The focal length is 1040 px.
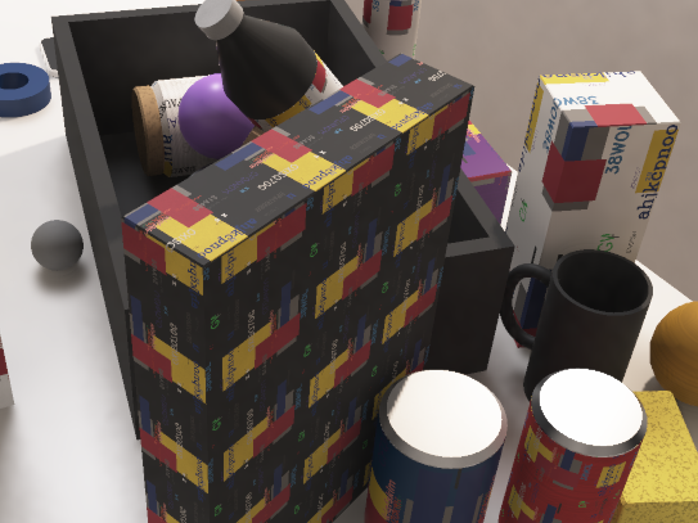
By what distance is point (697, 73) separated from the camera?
46.25 inches

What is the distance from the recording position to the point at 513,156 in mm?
1478

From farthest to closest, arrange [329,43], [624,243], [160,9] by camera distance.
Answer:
1. [329,43]
2. [160,9]
3. [624,243]

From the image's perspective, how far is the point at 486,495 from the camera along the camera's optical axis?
60.8cm

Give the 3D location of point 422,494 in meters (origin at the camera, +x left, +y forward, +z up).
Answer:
(-0.041, 0.587, -0.131)

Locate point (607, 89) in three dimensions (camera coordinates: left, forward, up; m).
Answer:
(-0.175, 0.710, 0.117)

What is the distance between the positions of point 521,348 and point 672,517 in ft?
0.61

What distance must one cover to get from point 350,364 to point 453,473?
0.272 feet

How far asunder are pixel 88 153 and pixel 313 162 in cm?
32.3

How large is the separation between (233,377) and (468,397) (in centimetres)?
18.2

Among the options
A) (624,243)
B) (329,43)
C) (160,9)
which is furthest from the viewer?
(329,43)

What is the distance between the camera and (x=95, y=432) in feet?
2.31

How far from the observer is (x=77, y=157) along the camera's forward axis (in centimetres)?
84.2

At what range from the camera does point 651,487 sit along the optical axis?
25.71 inches

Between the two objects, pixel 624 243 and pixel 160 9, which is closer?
pixel 624 243

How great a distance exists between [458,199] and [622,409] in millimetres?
216

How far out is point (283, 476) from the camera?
56.7 centimetres

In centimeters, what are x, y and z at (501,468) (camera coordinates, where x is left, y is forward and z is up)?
(-10.4, 70.7, -14.1)

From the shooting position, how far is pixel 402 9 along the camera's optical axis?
3.125 ft

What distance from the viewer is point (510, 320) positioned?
0.77 meters

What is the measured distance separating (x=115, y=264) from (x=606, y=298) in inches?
13.47
